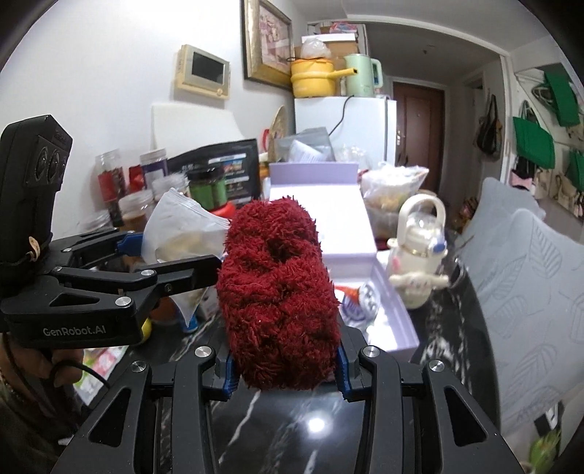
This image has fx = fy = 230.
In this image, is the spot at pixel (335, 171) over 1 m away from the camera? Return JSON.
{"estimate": false}
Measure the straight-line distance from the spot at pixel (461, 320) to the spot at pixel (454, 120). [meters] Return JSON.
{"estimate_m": 3.614}
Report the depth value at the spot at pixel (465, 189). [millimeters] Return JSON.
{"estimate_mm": 2199}
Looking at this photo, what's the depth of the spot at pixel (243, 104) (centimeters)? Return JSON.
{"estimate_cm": 73.7}
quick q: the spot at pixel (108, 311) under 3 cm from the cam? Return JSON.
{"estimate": false}
